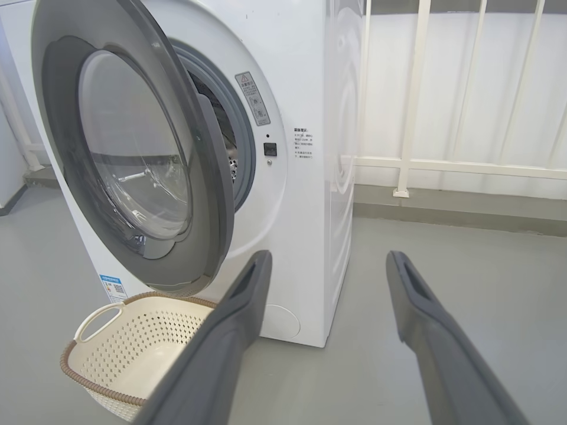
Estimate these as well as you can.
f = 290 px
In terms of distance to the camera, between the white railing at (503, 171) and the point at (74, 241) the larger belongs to the point at (74, 241).
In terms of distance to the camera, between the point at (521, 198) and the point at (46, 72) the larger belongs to the point at (521, 198).
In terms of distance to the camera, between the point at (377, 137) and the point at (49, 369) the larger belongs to the point at (377, 137).
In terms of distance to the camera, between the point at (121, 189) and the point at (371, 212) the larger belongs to the point at (371, 212).
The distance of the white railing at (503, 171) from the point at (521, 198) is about 22 centimeters.
